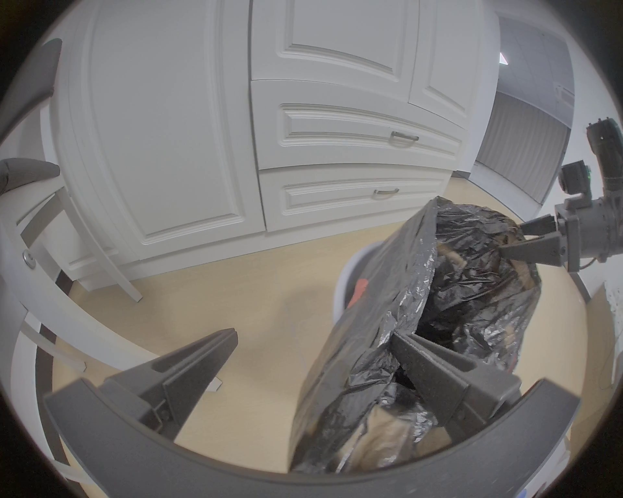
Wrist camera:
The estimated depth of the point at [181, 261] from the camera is 43.4cm.
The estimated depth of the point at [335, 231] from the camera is 58.5cm.
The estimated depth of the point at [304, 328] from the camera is 36.5cm.
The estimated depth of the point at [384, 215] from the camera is 61.5cm.
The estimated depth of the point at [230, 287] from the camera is 43.0cm.
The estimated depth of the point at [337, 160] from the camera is 38.2cm.
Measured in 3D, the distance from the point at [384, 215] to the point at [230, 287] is 58.9cm.
